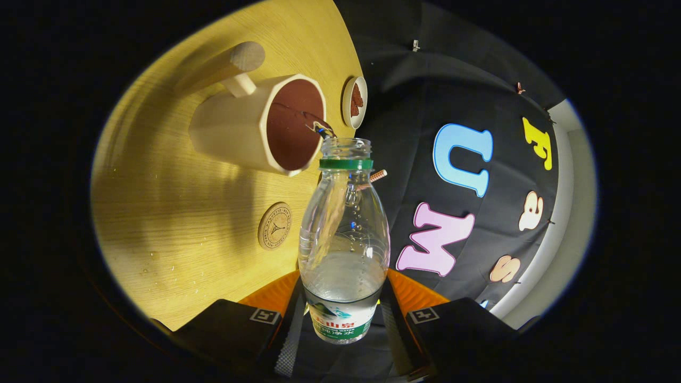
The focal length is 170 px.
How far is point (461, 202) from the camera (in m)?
0.596
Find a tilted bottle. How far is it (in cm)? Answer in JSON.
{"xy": [342, 233], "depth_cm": 9.2}
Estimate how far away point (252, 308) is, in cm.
6.6
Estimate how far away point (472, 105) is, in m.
0.535
